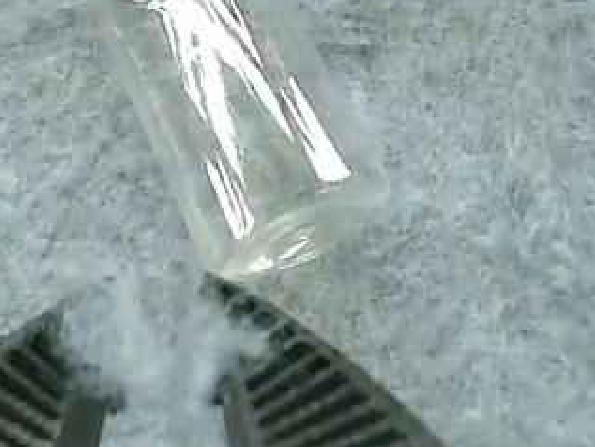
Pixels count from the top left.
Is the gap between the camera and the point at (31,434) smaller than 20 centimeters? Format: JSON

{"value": true}

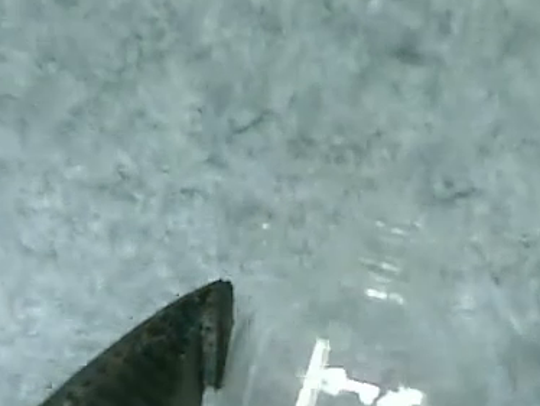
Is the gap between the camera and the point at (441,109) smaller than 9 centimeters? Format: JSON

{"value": false}

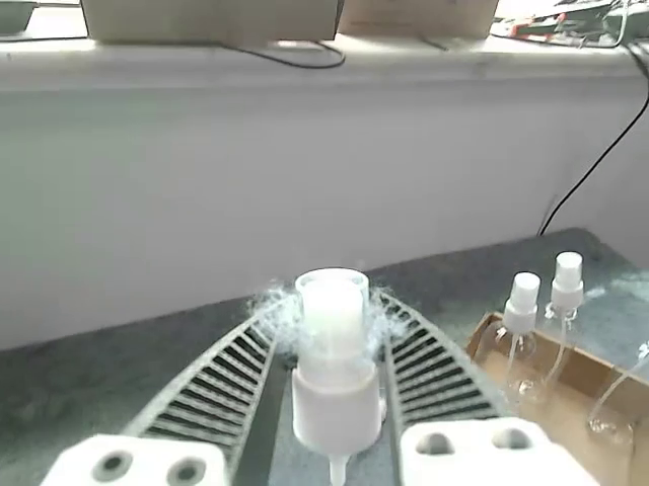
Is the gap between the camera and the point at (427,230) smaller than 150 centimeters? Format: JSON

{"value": true}

